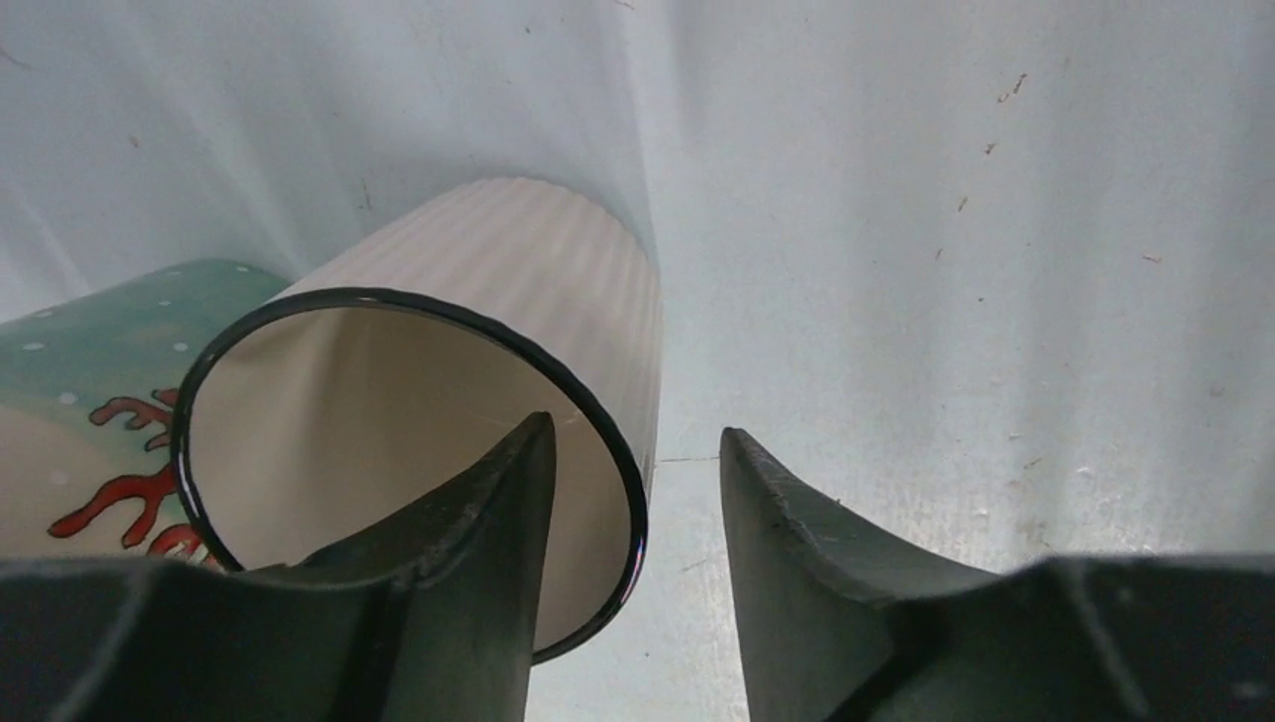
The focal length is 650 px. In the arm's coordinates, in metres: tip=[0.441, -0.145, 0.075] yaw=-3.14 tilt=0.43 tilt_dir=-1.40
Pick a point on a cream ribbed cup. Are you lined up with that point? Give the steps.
Cream ribbed cup: pixel (511, 248)
Where the gripper would land: (634, 440)
Gap right in the image ≈ -0.023 m
Gap up in the image ≈ 0.047 m
Image right, in the arm's axes = (cos(yaw), sin(yaw)) = (cos(-3.14), sin(-3.14)) = (-1.000, -0.002)
Image up, in the arm's axes = (-sin(yaw), cos(yaw)) = (0.002, -1.000)
Move = gap right × image right + gap up × image up = -0.023 × (-1.000, -0.002) + 0.047 × (0.002, -1.000) = (0.023, -0.047) m
Goal = tip + move = (0.441, -0.145) + (0.023, -0.047) = (0.464, -0.192) m
Length of the move = √(0.023² + (-0.047)²) = 0.052 m
Lined up (within 0.02 m)? 0.052 ≥ 0.02, so no
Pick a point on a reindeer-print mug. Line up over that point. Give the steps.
Reindeer-print mug: pixel (90, 376)
Where the gripper would land: (634, 440)
Gap right in the image ≈ -0.116 m
Gap up in the image ≈ 0.019 m
Image right, in the arm's axes = (cos(yaw), sin(yaw)) = (cos(-3.14), sin(-3.14)) = (-1.000, -0.002)
Image up, in the arm's axes = (-sin(yaw), cos(yaw)) = (0.002, -1.000)
Move = gap right × image right + gap up × image up = -0.116 × (-1.000, -0.002) + 0.019 × (0.002, -1.000) = (0.116, -0.019) m
Goal = tip + move = (0.441, -0.145) + (0.116, -0.019) = (0.557, -0.164) m
Length of the move = √(0.116² + (-0.019)²) = 0.118 m
Lined up before the move (within 0.02 m)? 0.118 ≥ 0.02, so no
